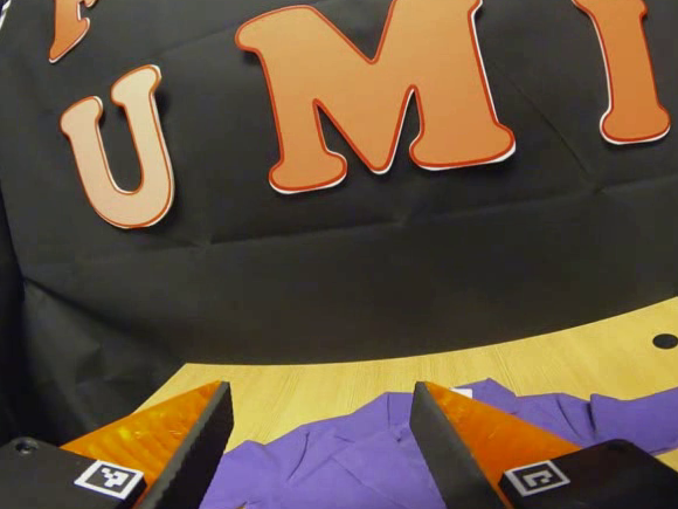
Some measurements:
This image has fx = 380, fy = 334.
Verify: the spot at (376,401) has smaller depth from the camera than the spot at (41,210). Answer: Yes.
Verify: the spot at (142,352) has smaller depth from the camera than the spot at (120,93). Answer: No.
Verify: the spot at (303,487) has smaller depth from the camera than the spot at (315,241). Answer: Yes.
Estimate depth: the spot at (12,162). (in inches) Reply in plain English. Answer: Its depth is about 28.1 in.
Checking: how far is the spot at (376,401) from the spot at (120,93), in inches? Reply in plain English. Answer: Roughly 31.9 in.
